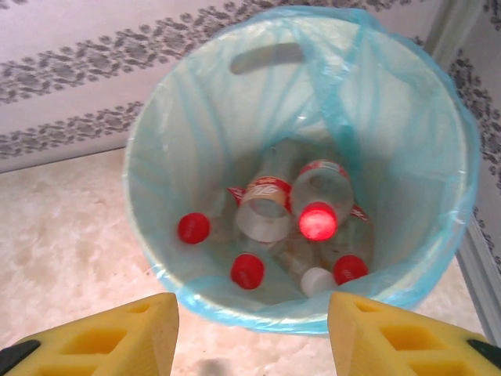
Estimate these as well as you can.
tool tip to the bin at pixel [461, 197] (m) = 0.170
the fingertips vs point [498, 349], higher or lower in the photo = higher
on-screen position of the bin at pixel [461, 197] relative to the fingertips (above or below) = above
